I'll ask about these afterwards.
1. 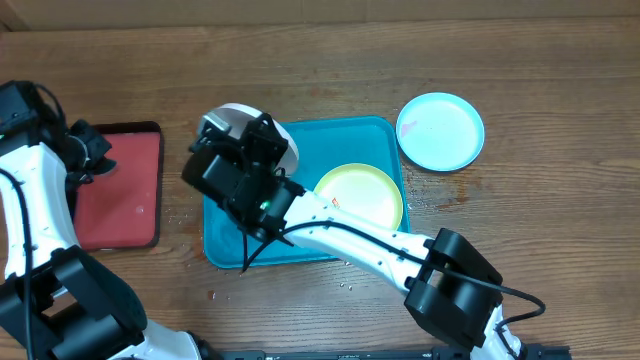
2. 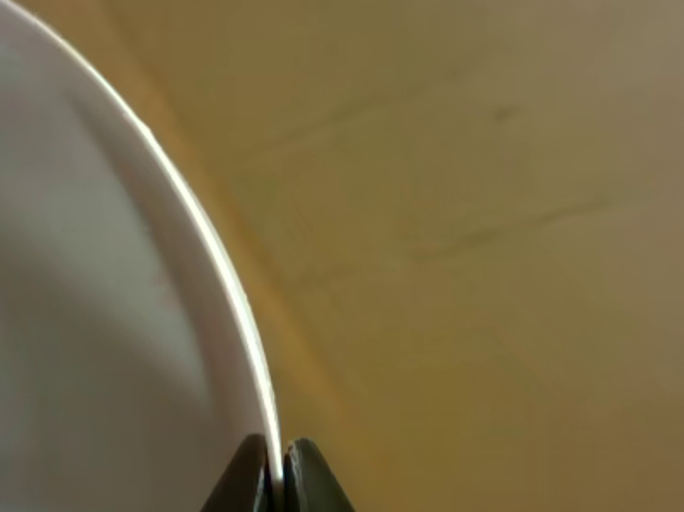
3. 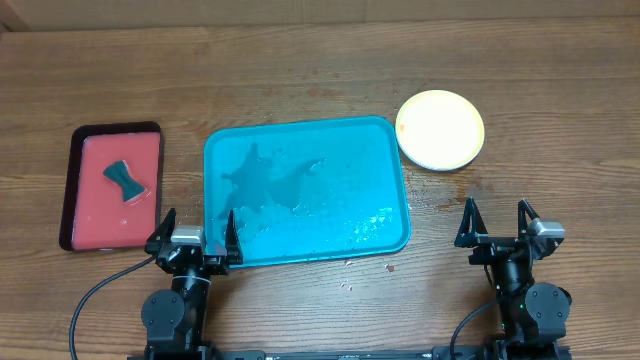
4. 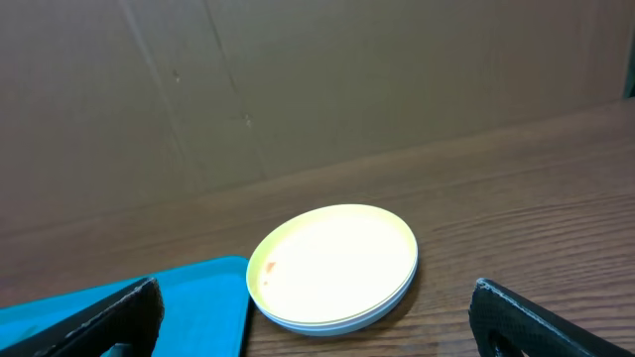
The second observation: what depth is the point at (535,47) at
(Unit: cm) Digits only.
40
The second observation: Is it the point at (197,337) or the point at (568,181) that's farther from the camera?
point at (568,181)
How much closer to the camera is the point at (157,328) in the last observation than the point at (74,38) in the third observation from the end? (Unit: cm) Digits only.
26
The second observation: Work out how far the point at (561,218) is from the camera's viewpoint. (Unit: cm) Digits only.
45
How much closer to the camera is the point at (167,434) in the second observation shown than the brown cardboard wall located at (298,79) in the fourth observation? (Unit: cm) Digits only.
47
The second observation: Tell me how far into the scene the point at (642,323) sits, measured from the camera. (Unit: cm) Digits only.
47
